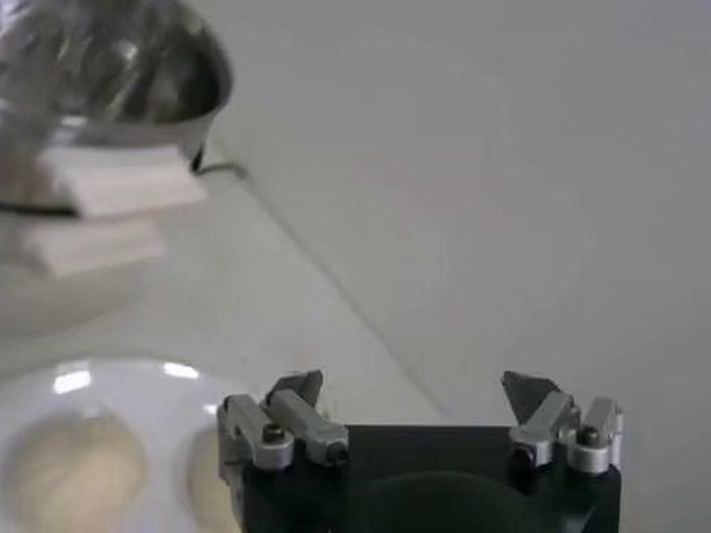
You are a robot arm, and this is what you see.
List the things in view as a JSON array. ["metal pot", "plate", "round buns", "gripper", "table", "wall"]
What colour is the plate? White
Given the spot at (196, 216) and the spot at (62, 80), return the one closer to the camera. spot at (62, 80)
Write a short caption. Robot gripper near buns and a shiny metal pot
